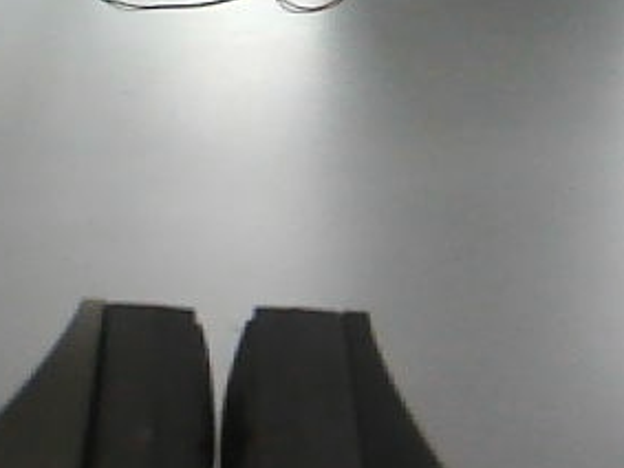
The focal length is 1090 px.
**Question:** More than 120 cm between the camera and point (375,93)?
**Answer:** yep

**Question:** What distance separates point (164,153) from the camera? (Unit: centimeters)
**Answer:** 208.0 cm

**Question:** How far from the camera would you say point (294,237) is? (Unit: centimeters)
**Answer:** 182.0 cm

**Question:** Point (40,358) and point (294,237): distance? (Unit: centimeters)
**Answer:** 48.1 cm

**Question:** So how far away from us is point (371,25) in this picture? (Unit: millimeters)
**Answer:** 2624 mm

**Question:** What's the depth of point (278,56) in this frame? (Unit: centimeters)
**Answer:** 247.7 cm

